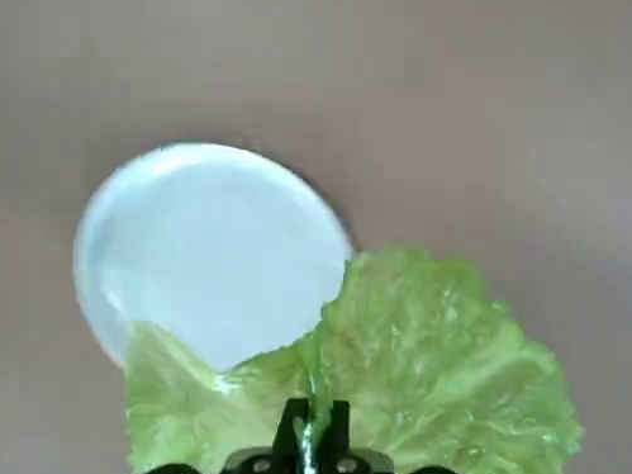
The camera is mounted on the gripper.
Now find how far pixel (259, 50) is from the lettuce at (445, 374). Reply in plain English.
That's roughly 0.232 m.
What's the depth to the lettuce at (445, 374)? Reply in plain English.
I'd say 0.173 m.
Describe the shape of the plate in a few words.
Round
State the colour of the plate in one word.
White
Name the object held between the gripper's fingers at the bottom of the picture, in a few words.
A lettuce leaf
